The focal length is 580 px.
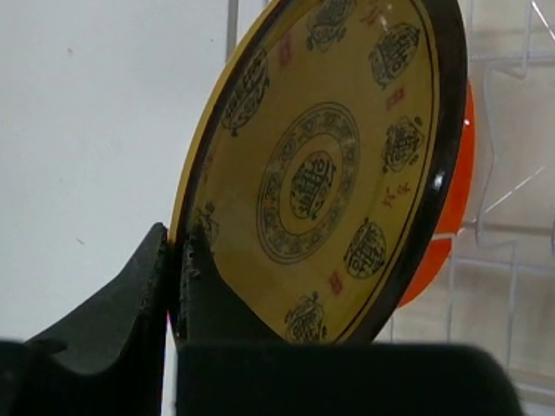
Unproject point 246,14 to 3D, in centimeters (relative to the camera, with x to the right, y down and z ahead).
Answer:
(-2.3, -14.5, 42.6)

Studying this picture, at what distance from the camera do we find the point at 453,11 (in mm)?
213

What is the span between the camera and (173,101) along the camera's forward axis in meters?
0.453

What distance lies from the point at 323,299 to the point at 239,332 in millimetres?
136

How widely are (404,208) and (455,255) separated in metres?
0.146

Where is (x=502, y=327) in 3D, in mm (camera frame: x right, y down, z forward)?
(126, 67, 354)

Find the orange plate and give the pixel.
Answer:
(458, 185)

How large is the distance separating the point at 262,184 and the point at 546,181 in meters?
0.221

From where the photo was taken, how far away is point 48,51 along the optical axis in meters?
0.504

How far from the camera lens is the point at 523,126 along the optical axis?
1.135 ft

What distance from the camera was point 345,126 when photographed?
0.208 m

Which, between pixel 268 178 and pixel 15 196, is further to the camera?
pixel 15 196

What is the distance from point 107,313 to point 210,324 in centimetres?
1.7

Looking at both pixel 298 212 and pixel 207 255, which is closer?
pixel 207 255

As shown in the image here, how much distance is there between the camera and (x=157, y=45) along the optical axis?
45.6cm

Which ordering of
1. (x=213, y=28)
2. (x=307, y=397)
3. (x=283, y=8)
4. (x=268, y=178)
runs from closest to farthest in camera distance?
(x=307, y=397), (x=283, y=8), (x=268, y=178), (x=213, y=28)

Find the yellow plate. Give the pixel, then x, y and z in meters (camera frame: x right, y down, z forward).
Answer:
[326,163], at (0.016, -0.016, 0.207)

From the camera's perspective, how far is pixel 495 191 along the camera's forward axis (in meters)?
0.354

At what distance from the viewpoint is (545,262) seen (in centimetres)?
34.5
